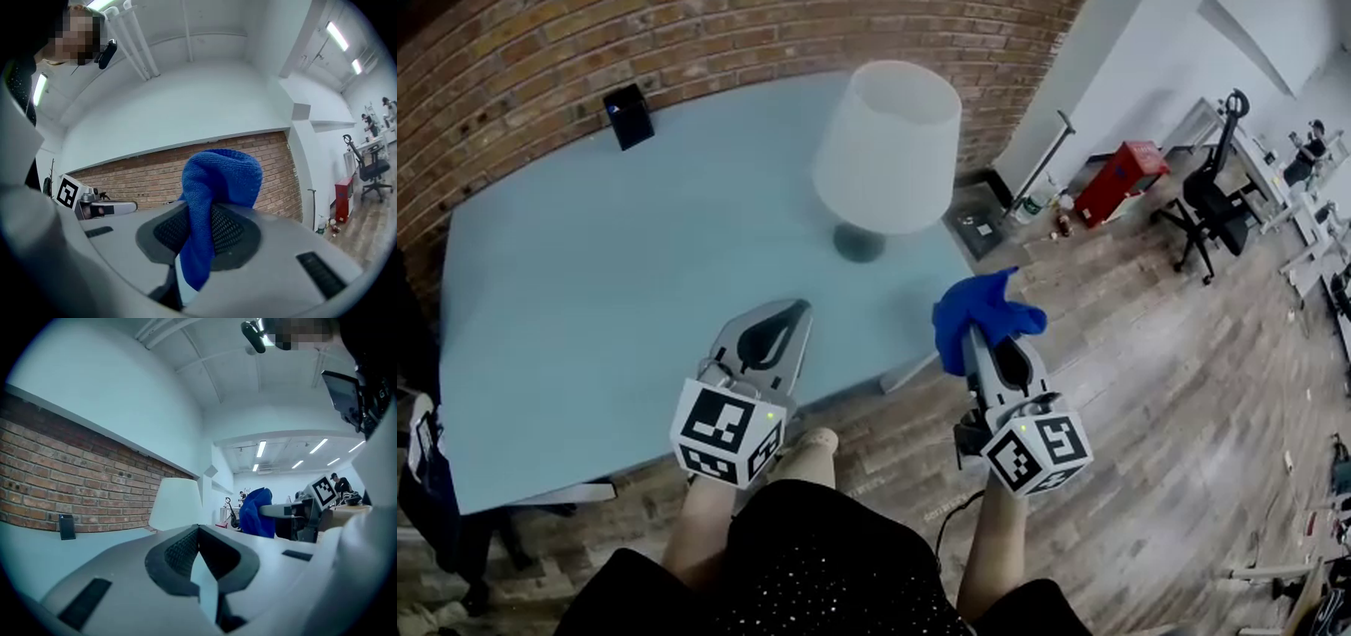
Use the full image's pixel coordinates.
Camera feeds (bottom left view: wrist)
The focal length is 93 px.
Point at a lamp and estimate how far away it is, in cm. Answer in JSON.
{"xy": [175, 505], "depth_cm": 28.1}
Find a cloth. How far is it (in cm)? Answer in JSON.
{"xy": [255, 512], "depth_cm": 19.1}
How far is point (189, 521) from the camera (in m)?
0.27
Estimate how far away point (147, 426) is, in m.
0.73
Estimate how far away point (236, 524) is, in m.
2.32
